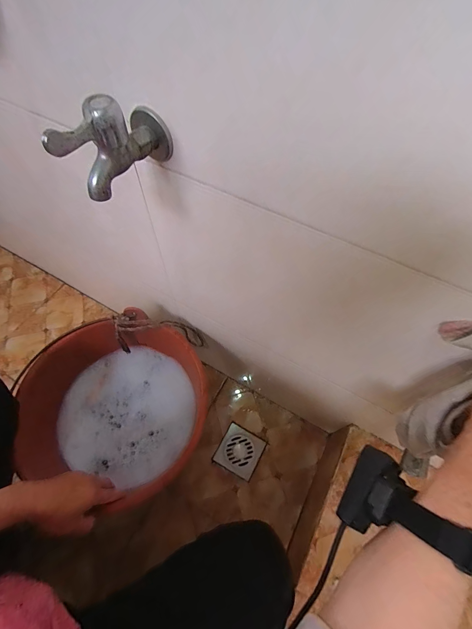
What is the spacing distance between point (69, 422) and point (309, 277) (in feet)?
1.84

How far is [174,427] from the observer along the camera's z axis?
1.916 feet

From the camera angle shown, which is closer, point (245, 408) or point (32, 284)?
point (245, 408)

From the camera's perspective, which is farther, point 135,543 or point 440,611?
point 135,543

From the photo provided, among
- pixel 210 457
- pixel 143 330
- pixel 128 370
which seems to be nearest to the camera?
pixel 143 330

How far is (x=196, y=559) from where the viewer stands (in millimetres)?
420

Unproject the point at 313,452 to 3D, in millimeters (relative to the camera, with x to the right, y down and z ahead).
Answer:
(188, 340, 708)

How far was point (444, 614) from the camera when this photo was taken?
18.3 centimetres

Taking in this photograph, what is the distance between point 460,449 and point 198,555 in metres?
0.40

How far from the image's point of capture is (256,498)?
0.66 metres

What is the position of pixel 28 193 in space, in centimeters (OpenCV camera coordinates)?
(-55.2, -31.8, 79.6)

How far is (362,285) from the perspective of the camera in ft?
1.00

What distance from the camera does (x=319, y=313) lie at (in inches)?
14.55

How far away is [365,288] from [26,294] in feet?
3.39

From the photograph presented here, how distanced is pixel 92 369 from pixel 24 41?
0.53 meters

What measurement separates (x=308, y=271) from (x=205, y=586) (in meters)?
0.44

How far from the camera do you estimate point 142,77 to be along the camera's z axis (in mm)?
402

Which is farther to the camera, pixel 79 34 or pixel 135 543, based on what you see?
pixel 135 543

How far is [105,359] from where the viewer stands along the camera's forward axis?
0.65 m

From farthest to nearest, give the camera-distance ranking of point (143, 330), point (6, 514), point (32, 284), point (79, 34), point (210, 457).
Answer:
1. point (32, 284)
2. point (210, 457)
3. point (143, 330)
4. point (6, 514)
5. point (79, 34)

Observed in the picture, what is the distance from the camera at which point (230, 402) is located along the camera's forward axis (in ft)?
2.55

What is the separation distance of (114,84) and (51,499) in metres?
0.54

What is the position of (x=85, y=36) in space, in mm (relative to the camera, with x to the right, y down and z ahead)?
(-142, -260, 288)
